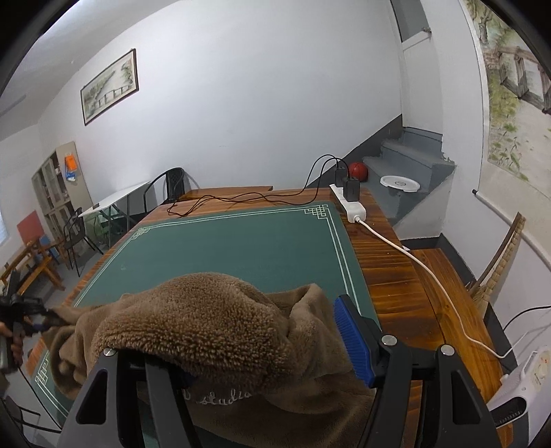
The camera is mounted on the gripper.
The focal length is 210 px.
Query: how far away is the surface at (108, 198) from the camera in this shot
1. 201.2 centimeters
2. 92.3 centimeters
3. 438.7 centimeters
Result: 1
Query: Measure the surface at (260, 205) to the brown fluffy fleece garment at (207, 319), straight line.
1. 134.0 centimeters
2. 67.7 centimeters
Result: 2
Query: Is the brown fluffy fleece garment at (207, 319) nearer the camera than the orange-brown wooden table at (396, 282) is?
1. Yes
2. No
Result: 1
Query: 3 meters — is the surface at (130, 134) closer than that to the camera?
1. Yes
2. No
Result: 1
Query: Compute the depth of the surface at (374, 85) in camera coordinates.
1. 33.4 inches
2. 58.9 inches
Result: 2
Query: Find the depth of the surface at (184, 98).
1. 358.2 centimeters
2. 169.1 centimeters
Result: 2
